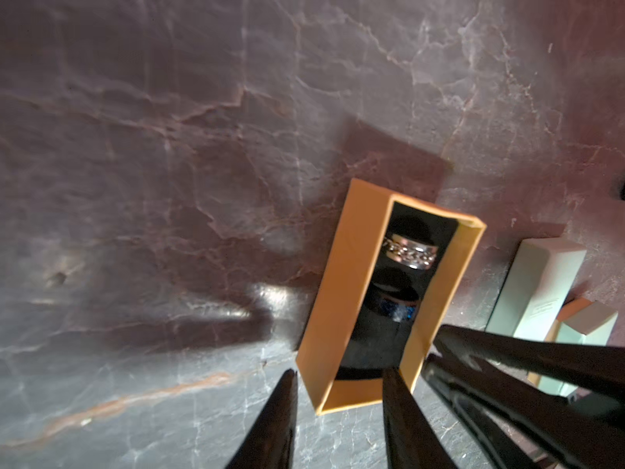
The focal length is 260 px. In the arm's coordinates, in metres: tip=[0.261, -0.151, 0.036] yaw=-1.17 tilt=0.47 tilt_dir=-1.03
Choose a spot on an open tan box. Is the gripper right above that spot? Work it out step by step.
Open tan box: at (345, 283)
Where the gripper would land: (339, 380)
Gap right in the picture ≈ 0.007 m
Gap up in the picture ≈ 0.033 m
Picture right, in the arm's axes = (cos(yaw), sin(yaw)) = (cos(-1.17), sin(-1.17)) = (0.390, -0.921)
Picture up, in the arm's axes = (-sin(yaw), cos(yaw)) = (0.921, 0.390)
Move = gap right × picture right + gap up × picture up = 0.007 × (0.390, -0.921) + 0.033 × (0.921, 0.390) = (0.033, 0.006) m
Goal = tip + move = (0.261, -0.151) + (0.033, 0.006) = (0.294, -0.145) m
Length of the move = √(0.033² + 0.006²) = 0.034 m
Lined up (within 0.02 m)? 0.034 ≥ 0.02, so no
